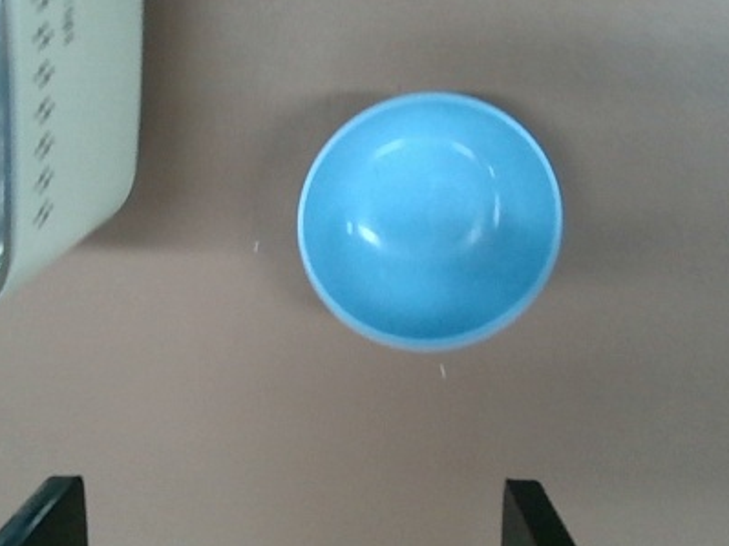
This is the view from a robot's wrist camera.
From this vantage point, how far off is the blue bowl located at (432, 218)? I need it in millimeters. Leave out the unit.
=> 393
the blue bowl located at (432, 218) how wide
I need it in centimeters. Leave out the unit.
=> 13.7
